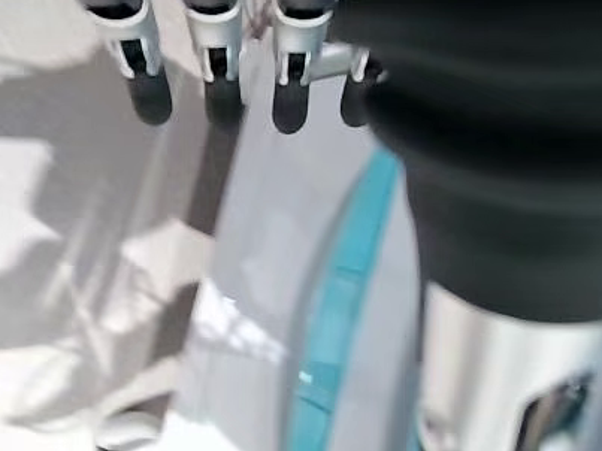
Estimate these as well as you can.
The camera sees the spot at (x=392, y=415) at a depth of 31 cm.
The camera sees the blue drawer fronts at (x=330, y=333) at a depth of 39 cm.
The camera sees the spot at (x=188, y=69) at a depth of 69 cm.
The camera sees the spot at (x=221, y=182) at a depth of 71 cm.
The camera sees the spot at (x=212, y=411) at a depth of 52 cm.
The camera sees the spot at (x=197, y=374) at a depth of 57 cm.
